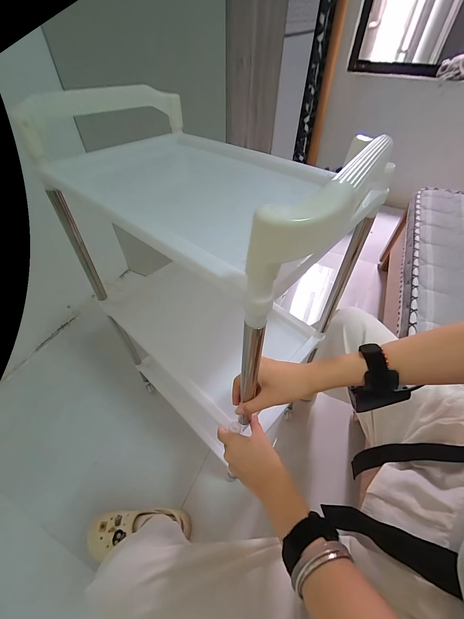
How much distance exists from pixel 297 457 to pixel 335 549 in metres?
0.641

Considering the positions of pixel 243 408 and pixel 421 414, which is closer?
pixel 243 408

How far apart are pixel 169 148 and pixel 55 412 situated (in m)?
0.893

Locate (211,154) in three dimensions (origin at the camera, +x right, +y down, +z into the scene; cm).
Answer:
(-3.9, -29.2, 50.0)

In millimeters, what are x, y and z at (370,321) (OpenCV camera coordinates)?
(305, 26, 582)

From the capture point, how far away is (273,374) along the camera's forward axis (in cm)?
35.1

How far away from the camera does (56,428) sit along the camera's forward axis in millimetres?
861

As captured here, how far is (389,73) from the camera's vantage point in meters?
1.462

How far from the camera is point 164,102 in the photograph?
50.5 centimetres

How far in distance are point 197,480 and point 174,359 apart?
18.12 inches

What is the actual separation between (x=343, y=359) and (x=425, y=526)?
193 millimetres

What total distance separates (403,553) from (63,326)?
1243mm

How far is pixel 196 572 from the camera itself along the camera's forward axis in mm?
321

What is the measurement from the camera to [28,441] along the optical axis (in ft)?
2.690

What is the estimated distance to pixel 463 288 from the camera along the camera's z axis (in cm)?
72.0

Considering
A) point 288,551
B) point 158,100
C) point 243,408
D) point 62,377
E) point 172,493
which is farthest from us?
point 62,377

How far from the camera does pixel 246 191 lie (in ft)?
1.651

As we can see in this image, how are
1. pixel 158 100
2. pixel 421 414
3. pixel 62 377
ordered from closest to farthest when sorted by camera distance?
pixel 421 414
pixel 158 100
pixel 62 377

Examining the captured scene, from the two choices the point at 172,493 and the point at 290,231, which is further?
the point at 172,493

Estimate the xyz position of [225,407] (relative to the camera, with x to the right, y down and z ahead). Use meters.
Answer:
(-0.012, 0.177, 0.477)

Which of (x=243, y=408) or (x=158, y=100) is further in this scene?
(x=158, y=100)

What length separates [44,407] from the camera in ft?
2.906

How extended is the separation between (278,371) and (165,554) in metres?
0.277
